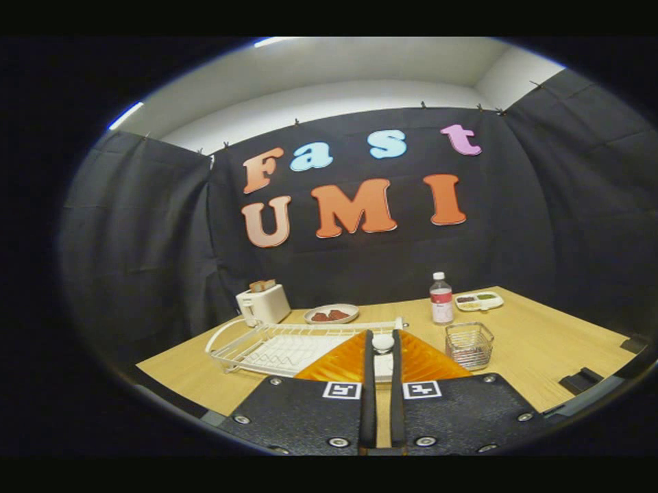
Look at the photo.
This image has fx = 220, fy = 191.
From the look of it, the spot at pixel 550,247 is sixty-four centimetres from the camera.
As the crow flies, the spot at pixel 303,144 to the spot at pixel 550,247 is one hundred twenty-eight centimetres.
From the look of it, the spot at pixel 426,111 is eighty centimetres from the camera.
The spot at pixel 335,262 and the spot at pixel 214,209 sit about seventy-three centimetres from each other.
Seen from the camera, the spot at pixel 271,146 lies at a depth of one hundred centimetres.
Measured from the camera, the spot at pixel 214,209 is one hundred seven centimetres away.
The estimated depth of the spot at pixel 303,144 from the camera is ninety-five centimetres.
